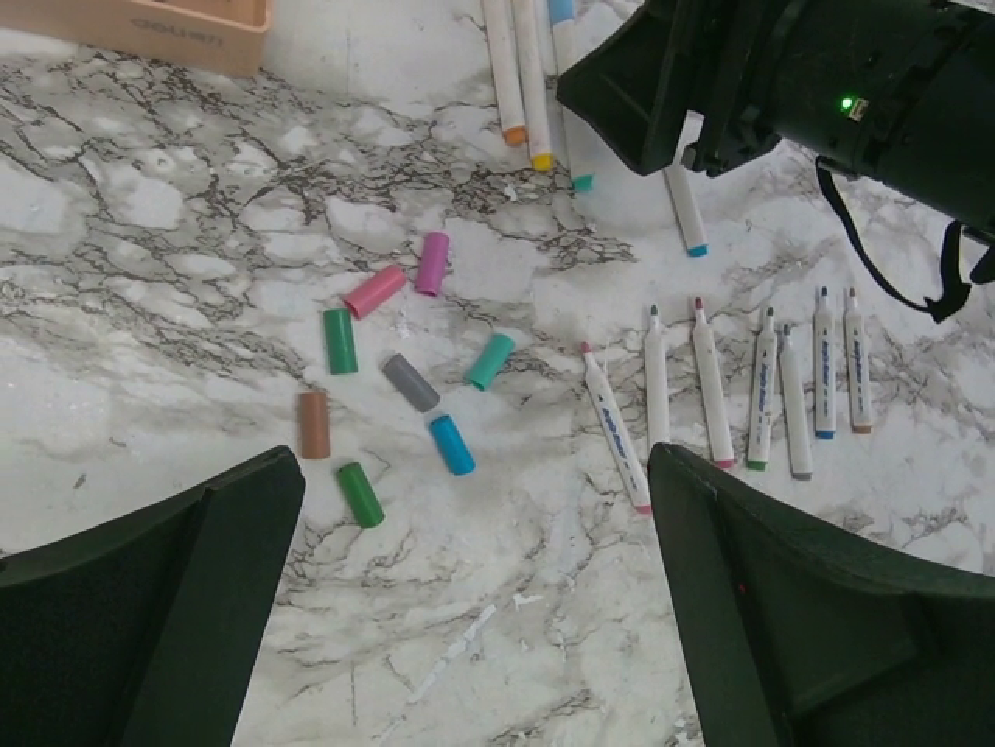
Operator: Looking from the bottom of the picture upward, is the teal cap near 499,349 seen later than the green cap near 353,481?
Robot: yes
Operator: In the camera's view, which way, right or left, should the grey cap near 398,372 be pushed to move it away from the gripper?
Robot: left
